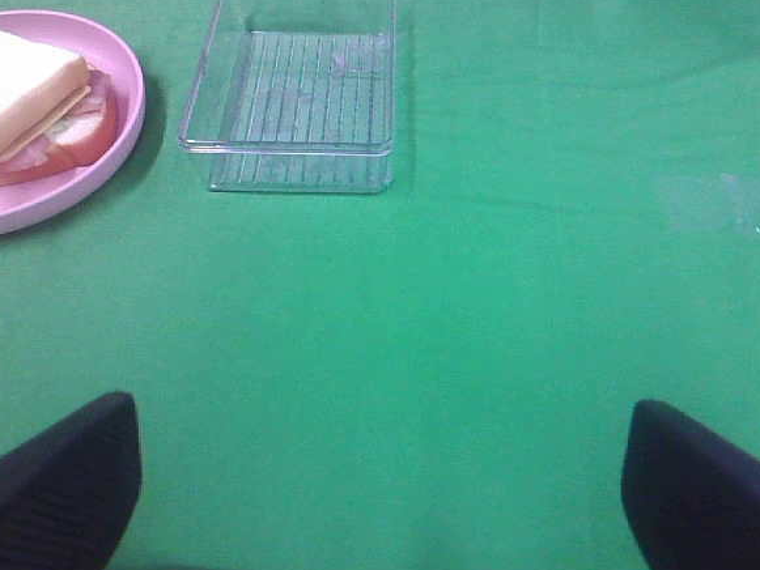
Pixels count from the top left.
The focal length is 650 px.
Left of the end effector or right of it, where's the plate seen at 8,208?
left
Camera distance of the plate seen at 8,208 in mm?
417
